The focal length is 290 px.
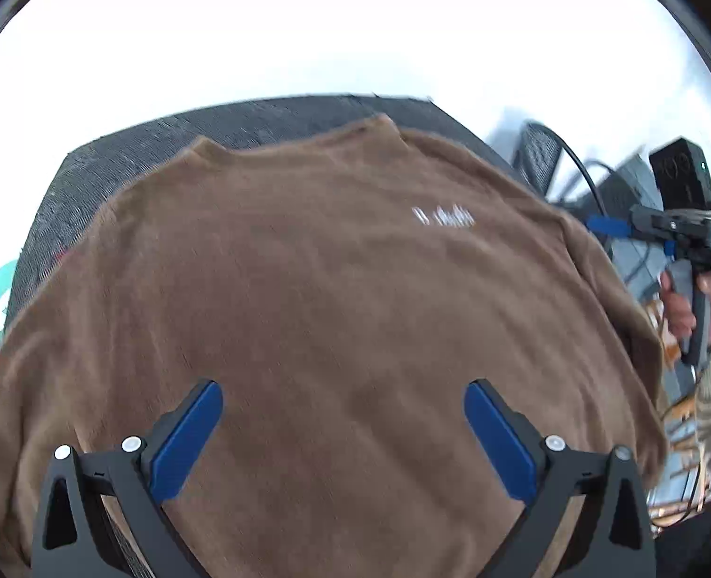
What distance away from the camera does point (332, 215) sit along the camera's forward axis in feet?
0.813

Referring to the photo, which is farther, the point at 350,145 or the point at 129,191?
the point at 350,145

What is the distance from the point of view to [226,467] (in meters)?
0.129

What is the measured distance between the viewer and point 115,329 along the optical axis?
5.81 inches

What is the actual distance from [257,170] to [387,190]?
137 millimetres

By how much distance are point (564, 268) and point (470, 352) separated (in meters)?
0.201

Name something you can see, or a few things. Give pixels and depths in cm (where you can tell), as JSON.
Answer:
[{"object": "black mesh chair", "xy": [537, 155]}, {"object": "brown sweater", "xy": [325, 269], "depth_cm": 21.3}, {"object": "small white logo", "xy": [443, 215], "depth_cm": 28.0}, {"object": "dark textured table", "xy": [161, 137], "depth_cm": 31.5}]

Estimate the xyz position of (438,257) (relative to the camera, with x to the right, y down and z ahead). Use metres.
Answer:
(0.072, -0.027, 0.246)

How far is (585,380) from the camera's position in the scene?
0.701 feet

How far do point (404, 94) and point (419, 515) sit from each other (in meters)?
0.701

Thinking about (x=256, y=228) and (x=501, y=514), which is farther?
(x=256, y=228)

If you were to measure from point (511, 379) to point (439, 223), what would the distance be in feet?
0.515

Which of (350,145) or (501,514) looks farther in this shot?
(350,145)

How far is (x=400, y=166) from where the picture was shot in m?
0.326

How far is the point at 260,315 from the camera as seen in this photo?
183 millimetres

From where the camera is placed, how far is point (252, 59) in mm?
357

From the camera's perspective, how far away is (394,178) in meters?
0.305

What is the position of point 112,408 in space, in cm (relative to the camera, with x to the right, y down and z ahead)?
(-14.6, 7.1, 11.8)
